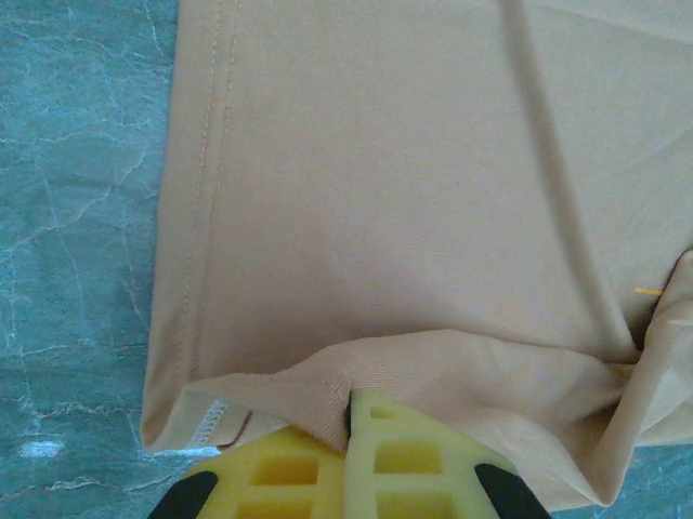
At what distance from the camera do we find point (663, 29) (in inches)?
7.94

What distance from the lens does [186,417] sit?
0.140 metres

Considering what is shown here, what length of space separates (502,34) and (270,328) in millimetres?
152

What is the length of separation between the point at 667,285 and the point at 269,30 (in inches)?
9.09

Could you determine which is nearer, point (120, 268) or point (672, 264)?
point (120, 268)

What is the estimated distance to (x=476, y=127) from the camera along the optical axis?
6.93 inches

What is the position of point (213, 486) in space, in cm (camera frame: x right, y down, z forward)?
(-1.9, 3.3, 6.2)

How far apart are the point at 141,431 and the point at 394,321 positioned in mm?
101

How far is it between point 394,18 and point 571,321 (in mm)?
159

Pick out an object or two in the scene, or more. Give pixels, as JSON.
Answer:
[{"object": "hem", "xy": [326, 378]}]

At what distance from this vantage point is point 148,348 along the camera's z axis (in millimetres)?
145

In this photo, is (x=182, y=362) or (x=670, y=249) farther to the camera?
(x=670, y=249)

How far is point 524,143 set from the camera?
0.184 m

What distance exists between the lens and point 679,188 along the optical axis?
0.219m

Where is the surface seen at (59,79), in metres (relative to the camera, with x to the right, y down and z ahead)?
(-0.085, -0.055, 0.128)

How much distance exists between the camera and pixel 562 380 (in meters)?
0.203

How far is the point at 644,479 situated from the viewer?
0.240 metres

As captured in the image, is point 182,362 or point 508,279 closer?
point 182,362
